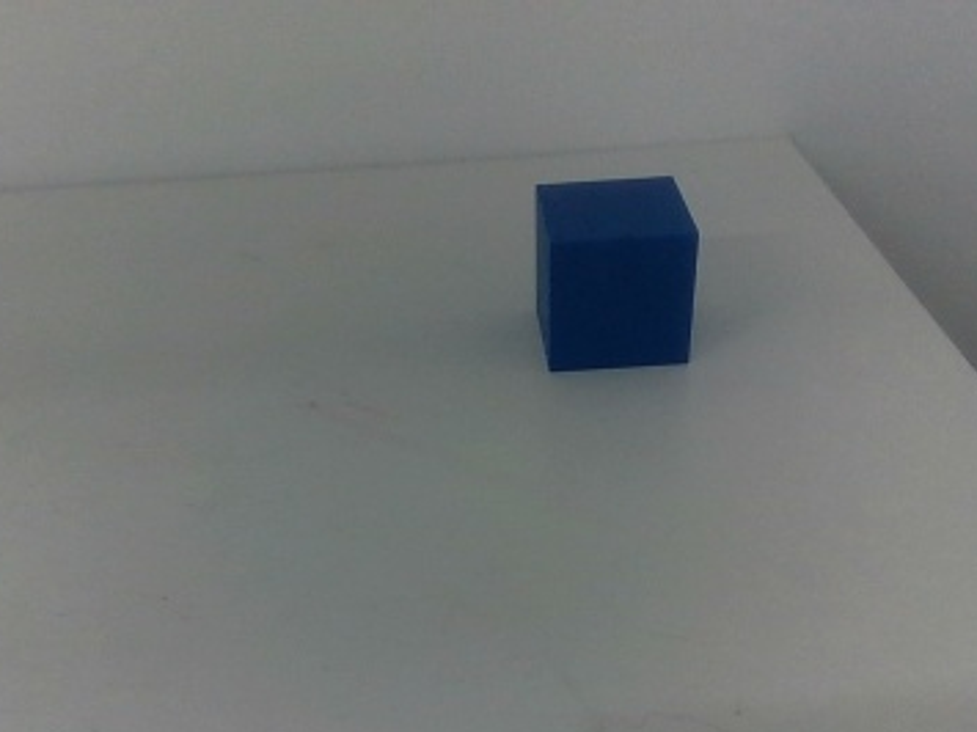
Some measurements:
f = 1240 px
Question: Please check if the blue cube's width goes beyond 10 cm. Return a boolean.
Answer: False

